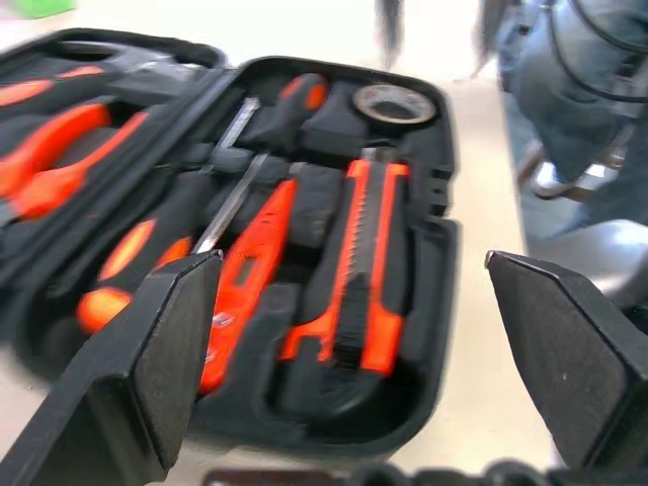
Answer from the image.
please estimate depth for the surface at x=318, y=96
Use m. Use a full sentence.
Relative to the camera, the surface at x=318, y=96 sits at a depth of 0.252 m.
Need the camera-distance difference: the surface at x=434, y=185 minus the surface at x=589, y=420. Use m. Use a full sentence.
The surface at x=434, y=185 is farther from the camera than the surface at x=589, y=420 by 0.124 m.
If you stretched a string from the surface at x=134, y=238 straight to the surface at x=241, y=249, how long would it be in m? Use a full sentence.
As the crow flies, the surface at x=134, y=238 to the surface at x=241, y=249 is 0.041 m.
